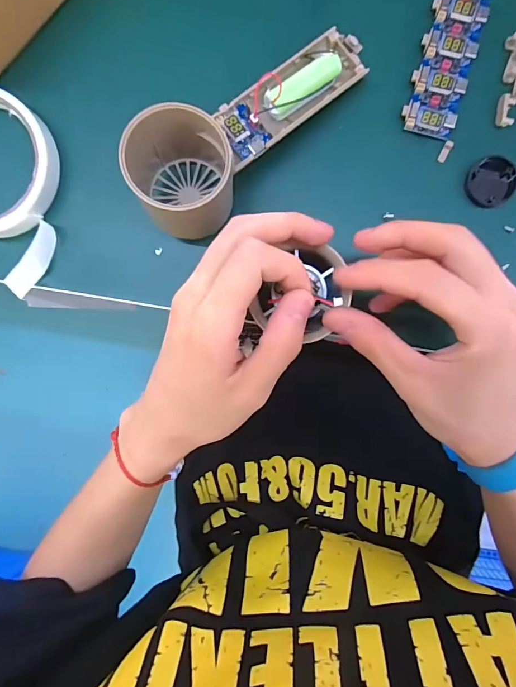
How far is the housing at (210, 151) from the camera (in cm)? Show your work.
Edge pixels: (336, 27), (152, 219)
Actual size ≈ 15.6 cm
Size in pixels = √((336 - 152)² + (219 - 27)²) = 266 px
Focal length ≈ 400 px
Depth = focal length · actual size / size in pixels = 400 · 15.6 / 266 = 23.5 cm
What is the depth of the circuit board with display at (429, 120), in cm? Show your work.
Edge pixels: (402, 109), (456, 123)
Actual size ≈ 3.5 cm
Size in pixels = √((456 - 402)² + (123 - 109)²) = 56 px
Depth = focal length · actual size / size in pixels = 400 · 3.5 / 56 = 25.0 cm
